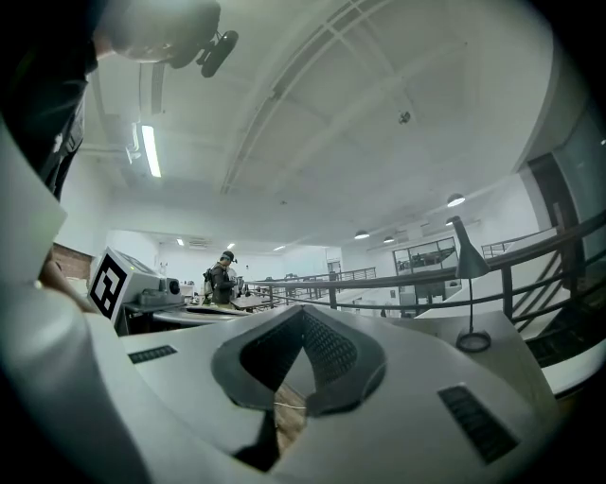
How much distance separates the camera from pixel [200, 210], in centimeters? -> Approximately 357.6 centimeters.
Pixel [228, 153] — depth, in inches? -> Approximately 96.9 inches.
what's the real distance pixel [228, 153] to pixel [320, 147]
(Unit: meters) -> Approximately 1.890 meters.
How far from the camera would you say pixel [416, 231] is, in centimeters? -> Approximately 543.0 centimeters.
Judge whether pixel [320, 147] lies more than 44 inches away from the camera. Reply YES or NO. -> YES.
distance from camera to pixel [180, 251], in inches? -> Approximately 245.8 inches.
